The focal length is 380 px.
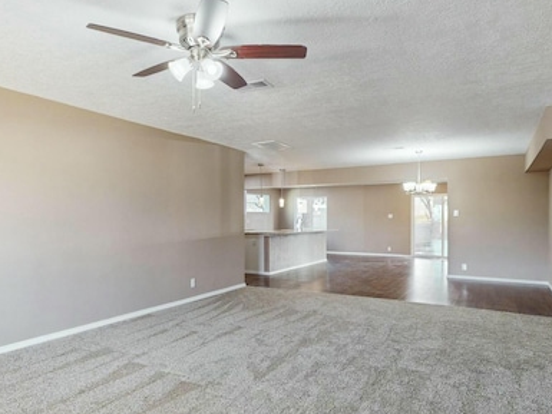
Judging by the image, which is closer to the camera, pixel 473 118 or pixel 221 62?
pixel 221 62

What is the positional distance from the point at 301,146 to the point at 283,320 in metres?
3.13

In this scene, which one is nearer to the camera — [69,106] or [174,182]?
[69,106]

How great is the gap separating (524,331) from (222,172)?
180 inches

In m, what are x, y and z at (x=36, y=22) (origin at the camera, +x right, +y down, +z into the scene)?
(-1.55, -1.19, 2.37)

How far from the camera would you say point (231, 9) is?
7.54 feet

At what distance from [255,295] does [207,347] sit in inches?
96.2

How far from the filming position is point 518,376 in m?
3.15

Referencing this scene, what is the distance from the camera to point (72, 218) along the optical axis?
4.00 m

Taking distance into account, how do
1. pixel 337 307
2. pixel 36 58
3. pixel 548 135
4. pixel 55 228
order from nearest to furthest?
pixel 36 58, pixel 55 228, pixel 548 135, pixel 337 307

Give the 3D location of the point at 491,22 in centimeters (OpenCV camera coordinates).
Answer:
(134, -117, 257)

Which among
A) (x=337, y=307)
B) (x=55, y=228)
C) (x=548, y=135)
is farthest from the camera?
(x=337, y=307)

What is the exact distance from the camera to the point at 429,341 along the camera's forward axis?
396cm

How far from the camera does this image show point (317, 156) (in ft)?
25.2

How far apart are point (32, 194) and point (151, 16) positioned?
2352mm

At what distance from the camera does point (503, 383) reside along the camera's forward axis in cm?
300

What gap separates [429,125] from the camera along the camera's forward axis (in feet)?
17.1

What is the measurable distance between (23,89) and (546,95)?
513 cm

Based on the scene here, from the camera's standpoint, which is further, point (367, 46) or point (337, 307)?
point (337, 307)

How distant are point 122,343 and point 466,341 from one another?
136 inches

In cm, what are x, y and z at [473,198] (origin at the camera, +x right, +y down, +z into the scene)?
(382, -15, 783)

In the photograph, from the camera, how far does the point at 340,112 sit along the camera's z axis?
4.58 m

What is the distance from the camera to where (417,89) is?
3.82 m
